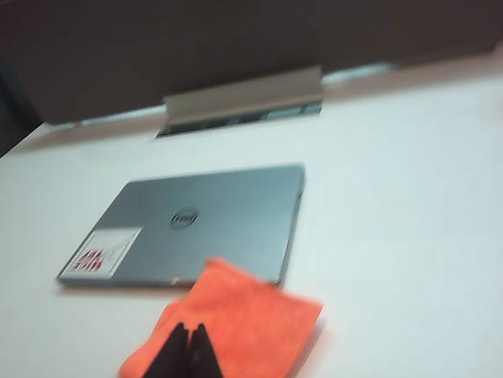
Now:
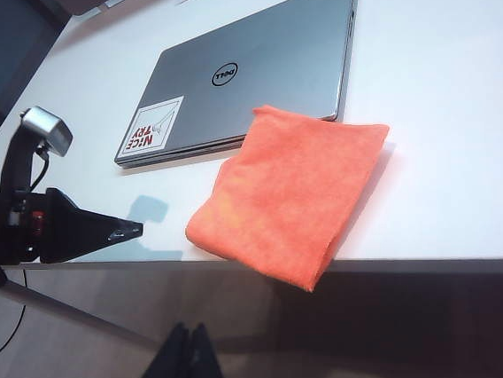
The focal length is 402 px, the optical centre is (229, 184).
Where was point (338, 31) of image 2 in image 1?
[287, 207]
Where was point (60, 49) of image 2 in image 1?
[24, 150]
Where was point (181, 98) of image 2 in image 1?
[138, 230]
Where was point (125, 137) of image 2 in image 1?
[73, 256]
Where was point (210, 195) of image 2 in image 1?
[150, 337]
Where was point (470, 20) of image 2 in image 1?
[390, 225]
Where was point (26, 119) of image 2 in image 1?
moved
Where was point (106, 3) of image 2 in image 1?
[82, 122]
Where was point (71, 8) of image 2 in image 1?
[45, 115]
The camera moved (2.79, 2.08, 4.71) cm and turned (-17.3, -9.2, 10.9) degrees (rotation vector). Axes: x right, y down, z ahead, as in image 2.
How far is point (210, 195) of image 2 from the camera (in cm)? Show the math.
Same point in image 1: (150, 337)
Lens distortion: small
Corrected for the turn = (150, 337) rotated by (17.3, 9.2, -10.9) degrees = (235, 213)
Disparity in x = 235 − 210 = 25 px
Pixels from centre = 235 − 229 = 6 px
Depth = (focal length × move right − pixels from centre × move ahead) ÷ disparity = (402 × 2.79 − 6 × 4.71) ÷ 25 = (1121.58 − 28.26) ÷ 25 = 1093.32 ÷ 25 = 43.7 cm
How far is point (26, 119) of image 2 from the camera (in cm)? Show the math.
Same point in image 1: it moved, so can't triangulate
Depth by eye ≈ 33.0 cm
